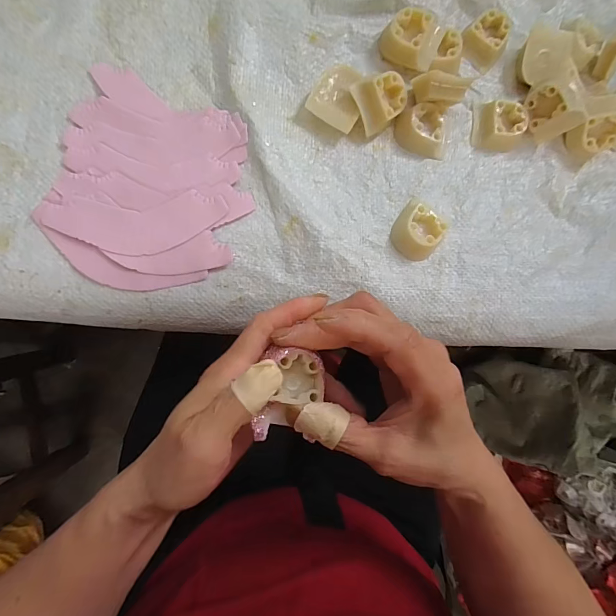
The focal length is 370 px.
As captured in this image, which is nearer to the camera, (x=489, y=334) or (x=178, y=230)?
(x=178, y=230)

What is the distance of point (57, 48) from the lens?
0.860ft

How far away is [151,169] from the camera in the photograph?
26.1 centimetres

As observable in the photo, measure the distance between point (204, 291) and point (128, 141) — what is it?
11.9cm

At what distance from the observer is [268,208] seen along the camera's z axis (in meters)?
0.276

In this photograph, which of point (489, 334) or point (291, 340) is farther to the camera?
point (489, 334)

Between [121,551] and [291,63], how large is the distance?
0.346 meters

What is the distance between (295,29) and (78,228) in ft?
0.717

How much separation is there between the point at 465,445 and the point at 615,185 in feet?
0.925

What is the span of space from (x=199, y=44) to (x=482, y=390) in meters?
0.957

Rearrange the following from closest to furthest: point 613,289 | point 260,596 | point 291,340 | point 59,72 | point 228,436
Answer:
point 228,436, point 291,340, point 260,596, point 59,72, point 613,289

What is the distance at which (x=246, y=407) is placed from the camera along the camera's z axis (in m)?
0.173

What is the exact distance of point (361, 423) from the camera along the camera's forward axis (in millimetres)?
190

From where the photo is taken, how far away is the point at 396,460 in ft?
0.603

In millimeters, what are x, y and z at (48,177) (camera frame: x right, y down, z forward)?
(-178, -90, 251)

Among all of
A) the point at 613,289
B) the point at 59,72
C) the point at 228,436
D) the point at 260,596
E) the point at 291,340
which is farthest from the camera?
the point at 613,289

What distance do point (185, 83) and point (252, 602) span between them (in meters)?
0.359

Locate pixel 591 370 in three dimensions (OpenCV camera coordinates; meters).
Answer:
(0.639, 0.142, 0.833)

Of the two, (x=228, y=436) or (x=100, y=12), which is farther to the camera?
(x=100, y=12)

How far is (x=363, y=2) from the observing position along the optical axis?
30.1 cm

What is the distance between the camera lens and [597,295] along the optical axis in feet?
1.010

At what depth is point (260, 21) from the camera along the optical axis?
0.275m

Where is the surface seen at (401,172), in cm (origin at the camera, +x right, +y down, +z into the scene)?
(7.6, -11.0, 29.9)
